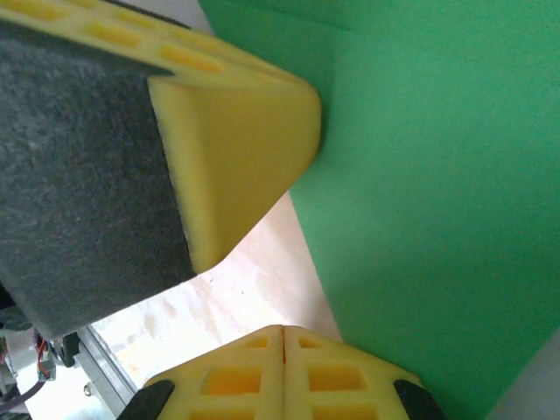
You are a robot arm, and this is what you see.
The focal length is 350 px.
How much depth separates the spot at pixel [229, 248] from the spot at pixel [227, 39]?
It's 2.7 centimetres deeper.

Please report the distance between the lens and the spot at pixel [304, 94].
Looks like 6.7 centimetres.

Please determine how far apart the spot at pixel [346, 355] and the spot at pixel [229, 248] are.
It's about 3.4 centimetres.

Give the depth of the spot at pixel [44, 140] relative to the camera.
Depth: 4.4 centimetres.

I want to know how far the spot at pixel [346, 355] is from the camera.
Somewhere near 7.3 centimetres.

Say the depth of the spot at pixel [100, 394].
26.6 centimetres from the camera.

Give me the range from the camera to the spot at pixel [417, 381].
Close to 7.0 centimetres.

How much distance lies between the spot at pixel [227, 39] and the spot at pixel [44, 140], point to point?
Around 6.1 centimetres.

